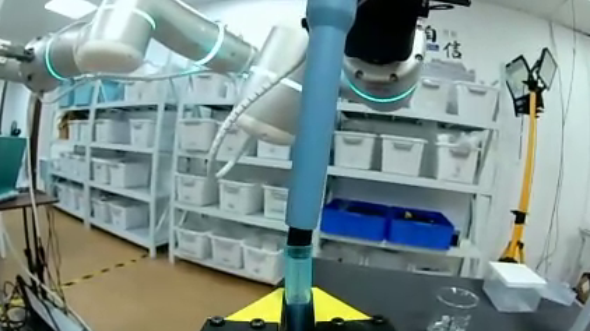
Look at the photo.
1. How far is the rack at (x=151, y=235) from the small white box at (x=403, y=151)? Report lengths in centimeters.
213.5 centimeters
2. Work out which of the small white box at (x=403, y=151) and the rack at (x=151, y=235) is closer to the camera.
the small white box
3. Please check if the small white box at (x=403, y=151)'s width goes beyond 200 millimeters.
yes
